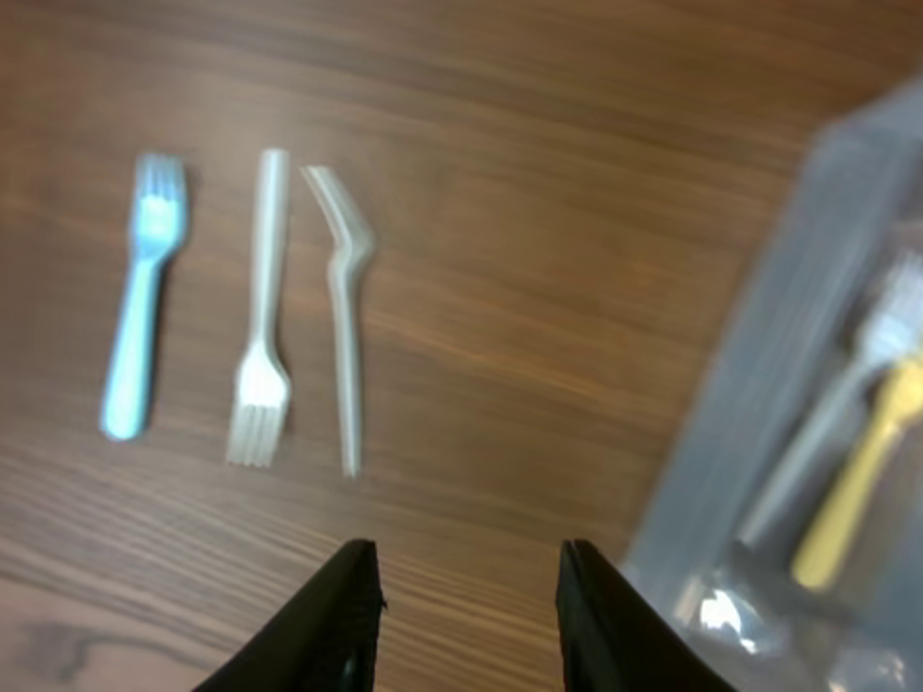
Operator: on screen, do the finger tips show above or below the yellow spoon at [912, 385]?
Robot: below
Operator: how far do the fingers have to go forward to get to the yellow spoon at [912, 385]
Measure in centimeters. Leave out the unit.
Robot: 21.5
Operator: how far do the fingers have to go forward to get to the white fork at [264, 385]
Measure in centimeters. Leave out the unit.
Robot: 23.0
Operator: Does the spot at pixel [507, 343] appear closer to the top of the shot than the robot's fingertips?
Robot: yes
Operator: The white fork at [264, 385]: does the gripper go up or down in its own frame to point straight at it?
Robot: down
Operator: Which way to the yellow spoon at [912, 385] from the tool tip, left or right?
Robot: right
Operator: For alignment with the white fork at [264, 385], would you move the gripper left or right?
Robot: left
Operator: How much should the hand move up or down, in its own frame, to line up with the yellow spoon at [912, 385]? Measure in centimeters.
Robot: down by 8.9
